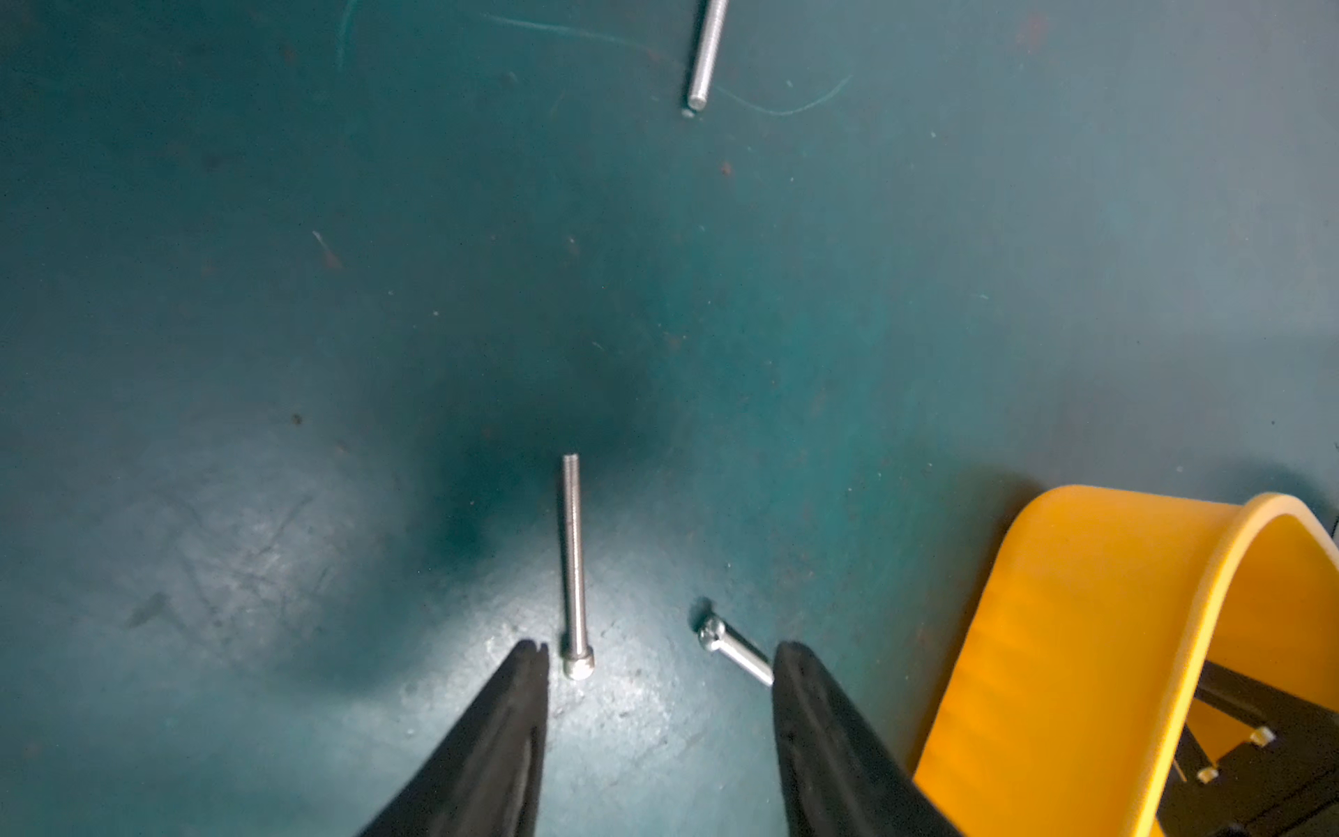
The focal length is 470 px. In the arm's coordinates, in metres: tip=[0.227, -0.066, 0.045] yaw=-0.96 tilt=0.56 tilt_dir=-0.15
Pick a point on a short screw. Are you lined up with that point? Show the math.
Short screw: at (734, 647)
Where the gripper would land: (612, 595)
Error right in the picture ≈ 0.037 m
Error up in the picture ≈ -0.022 m
Picture right, in the arm's axes = (cos(yaw), sin(yaw)) = (cos(-0.96), sin(-0.96)) = (0.574, -0.819)
Picture up, in the arm's axes = (-sin(yaw), cos(yaw)) = (0.819, 0.574)
Move = error right × picture right + error up × picture up = 0.037 × (0.574, -0.819) + (-0.022) × (0.819, 0.574) = (0.003, -0.043) m
New position = tip + move = (0.227, -0.066) + (0.003, -0.043) = (0.230, -0.109) m
Length of the move = √(0.003² + (-0.043)²) = 0.043 m
Lined up (within 0.02 m)? 0.043 ≥ 0.02, so no
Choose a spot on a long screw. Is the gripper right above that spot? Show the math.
Long screw: at (575, 565)
Where the gripper would land: (612, 595)
Error right in the picture ≈ -0.011 m
Error up in the picture ≈ 0.010 m
Picture right, in the arm's axes = (cos(yaw), sin(yaw)) = (cos(-0.96), sin(-0.96)) = (0.574, -0.819)
Picture up, in the arm's axes = (-sin(yaw), cos(yaw)) = (0.819, 0.574)
Move = error right × picture right + error up × picture up = -0.011 × (0.574, -0.819) + 0.010 × (0.819, 0.574) = (0.002, 0.015) m
New position = tip + move = (0.227, -0.066) + (0.002, 0.015) = (0.229, -0.051) m
Length of the move = √(0.002² + 0.015²) = 0.015 m
Lined up (within 0.02 m)? 0.015 < 0.02, so yes
